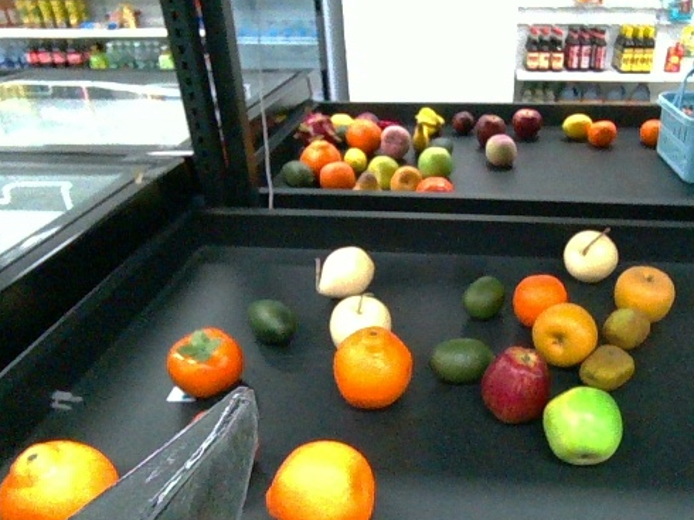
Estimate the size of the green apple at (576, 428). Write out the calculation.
True span ≈ 8.4 cm
Opposite edges: (545, 439), (621, 414)
Span in the image = √((621 − 545)² + (439 − 414)²) = 80 px
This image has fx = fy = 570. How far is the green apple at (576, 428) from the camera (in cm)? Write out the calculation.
Depth = focal length × true span ÷ span in the image = 570 × 8.4 ÷ 80 = 59.9 cm
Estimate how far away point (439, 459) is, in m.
0.627
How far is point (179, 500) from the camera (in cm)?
7.5
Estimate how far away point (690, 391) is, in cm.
72.2
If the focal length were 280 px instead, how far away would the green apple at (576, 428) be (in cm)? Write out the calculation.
Depth = focal length × true span ÷ span in the image = 280 × 8.4 ÷ 80 = 29.4 cm
